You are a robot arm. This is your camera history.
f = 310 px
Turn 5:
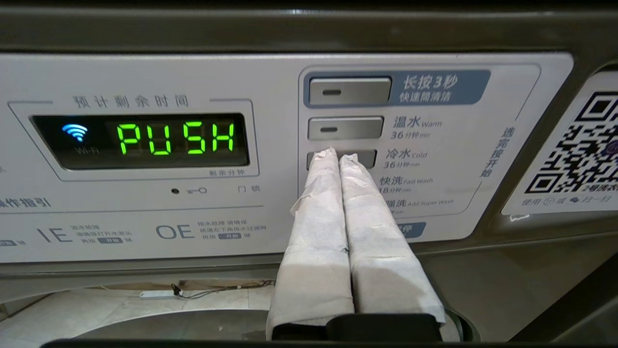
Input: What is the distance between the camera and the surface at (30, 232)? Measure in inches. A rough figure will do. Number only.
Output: 6
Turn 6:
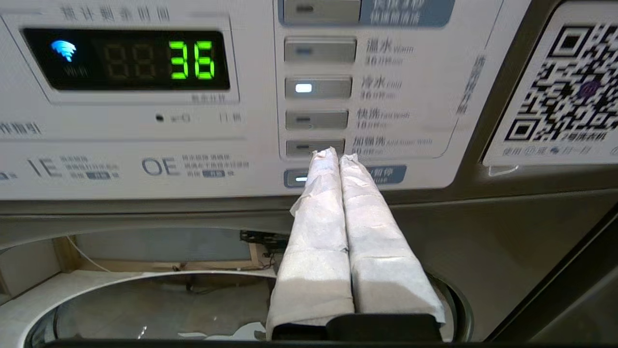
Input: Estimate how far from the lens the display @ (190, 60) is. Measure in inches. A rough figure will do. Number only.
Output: 5
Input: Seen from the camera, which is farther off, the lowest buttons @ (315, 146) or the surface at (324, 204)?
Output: lowest buttons @ (315, 146)
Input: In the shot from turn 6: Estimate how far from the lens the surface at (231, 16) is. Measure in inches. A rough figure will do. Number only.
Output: 4
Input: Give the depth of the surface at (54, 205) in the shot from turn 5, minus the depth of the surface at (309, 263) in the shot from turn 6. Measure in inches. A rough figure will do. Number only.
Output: 2
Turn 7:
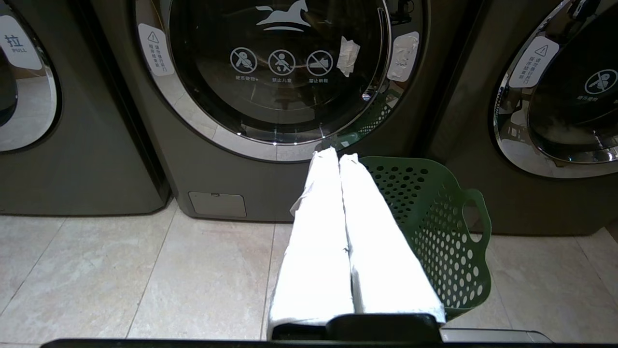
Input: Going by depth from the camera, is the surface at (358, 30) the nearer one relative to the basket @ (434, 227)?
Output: yes
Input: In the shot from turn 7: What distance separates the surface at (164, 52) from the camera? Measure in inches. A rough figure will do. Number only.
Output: 23
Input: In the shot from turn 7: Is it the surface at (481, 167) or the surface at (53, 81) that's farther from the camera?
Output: surface at (481, 167)
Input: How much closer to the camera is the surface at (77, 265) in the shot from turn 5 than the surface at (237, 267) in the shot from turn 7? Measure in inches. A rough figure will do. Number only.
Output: 30
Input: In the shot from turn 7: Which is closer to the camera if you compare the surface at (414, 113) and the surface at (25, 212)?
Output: surface at (414, 113)
